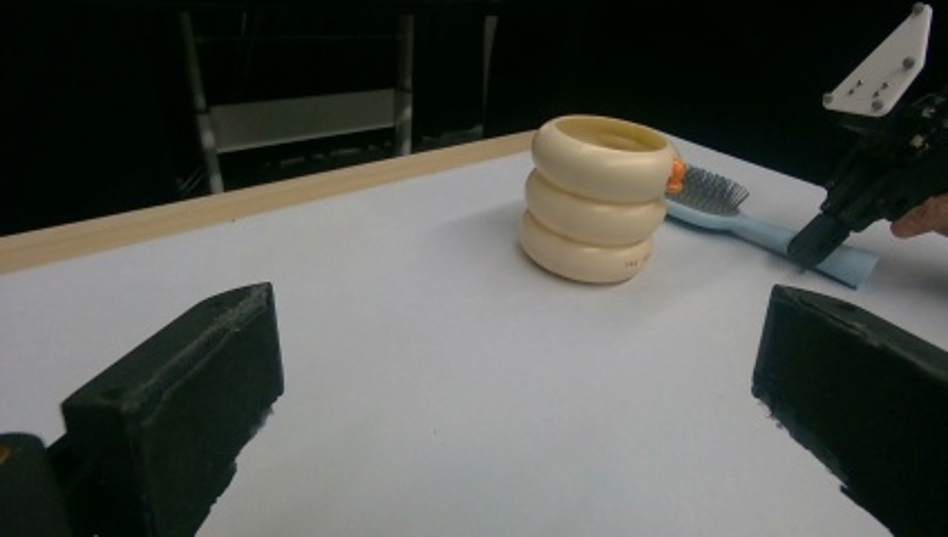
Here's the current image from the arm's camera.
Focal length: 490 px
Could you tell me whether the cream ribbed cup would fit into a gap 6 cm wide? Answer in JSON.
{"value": false}
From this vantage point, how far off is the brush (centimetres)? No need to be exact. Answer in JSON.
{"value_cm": 45}
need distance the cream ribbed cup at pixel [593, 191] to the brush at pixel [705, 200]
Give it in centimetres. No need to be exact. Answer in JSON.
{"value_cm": 19}
